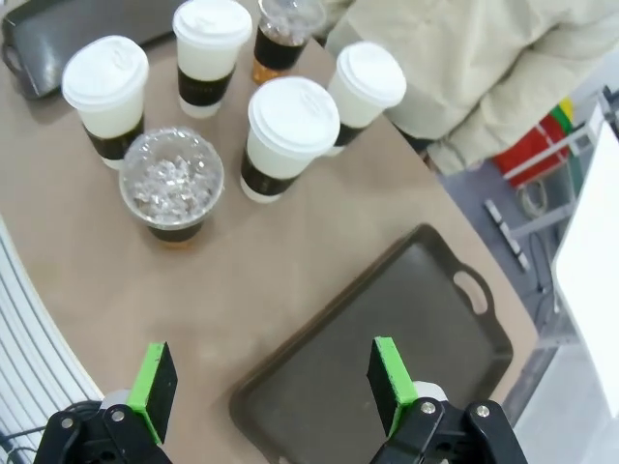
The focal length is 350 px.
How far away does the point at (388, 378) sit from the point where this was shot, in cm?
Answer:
approx. 10.4 centimetres
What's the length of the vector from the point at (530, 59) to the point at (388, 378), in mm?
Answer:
approx. 583 millimetres
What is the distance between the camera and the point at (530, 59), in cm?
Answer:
approx. 43.7 centimetres
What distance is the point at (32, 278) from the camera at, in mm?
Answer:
approx. 332 millimetres
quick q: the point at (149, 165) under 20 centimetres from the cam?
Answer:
no
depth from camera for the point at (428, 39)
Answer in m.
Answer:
approx. 0.511 metres
